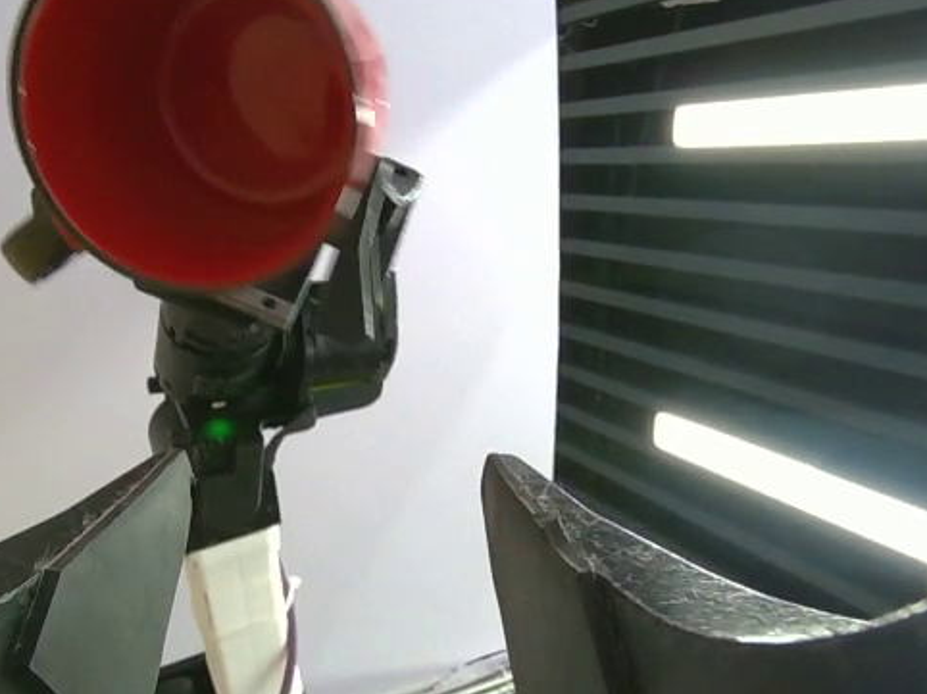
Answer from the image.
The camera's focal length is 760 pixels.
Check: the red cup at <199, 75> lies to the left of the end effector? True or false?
True.
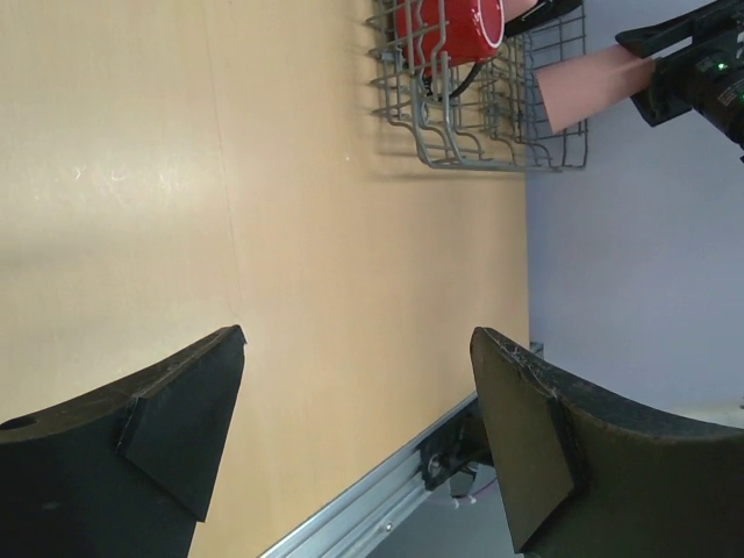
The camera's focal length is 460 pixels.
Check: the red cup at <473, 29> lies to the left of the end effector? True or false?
False.
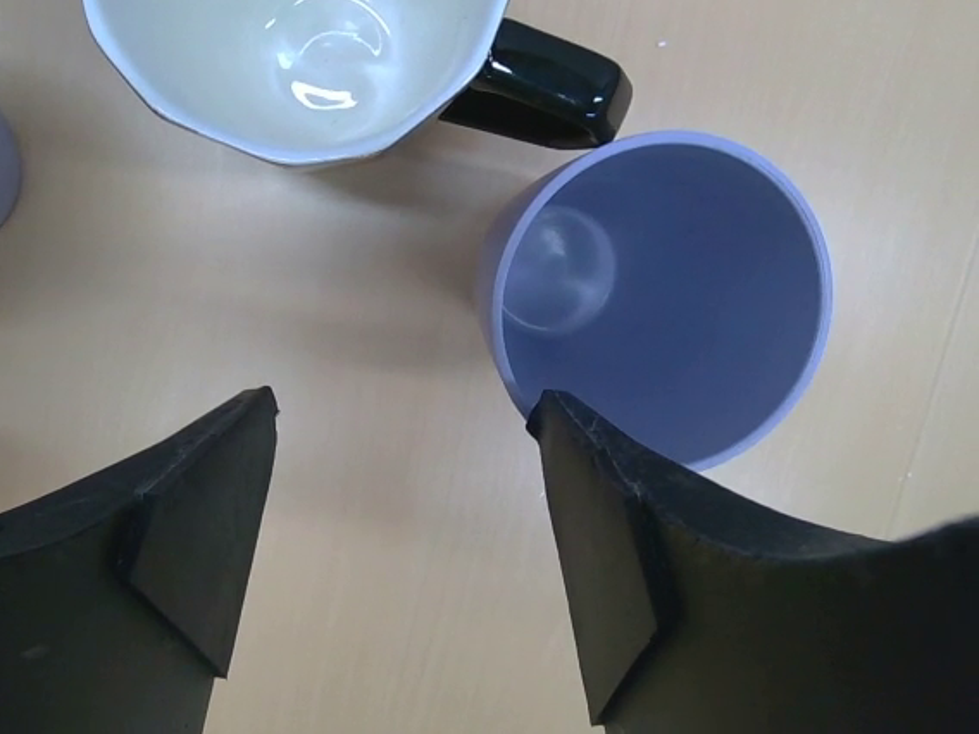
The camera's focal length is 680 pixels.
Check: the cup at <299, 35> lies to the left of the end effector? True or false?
True.
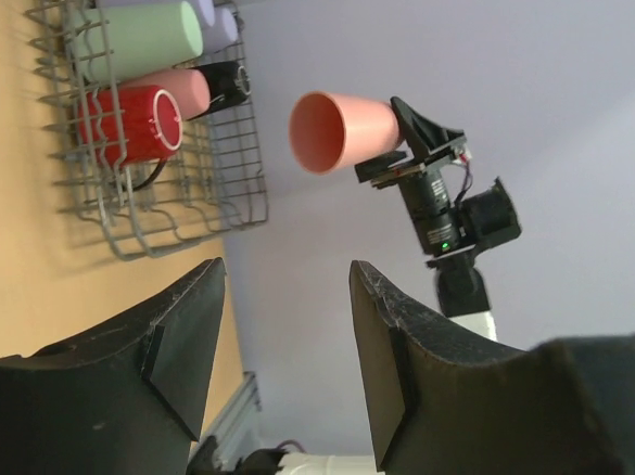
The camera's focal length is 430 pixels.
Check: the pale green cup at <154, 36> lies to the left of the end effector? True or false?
True.
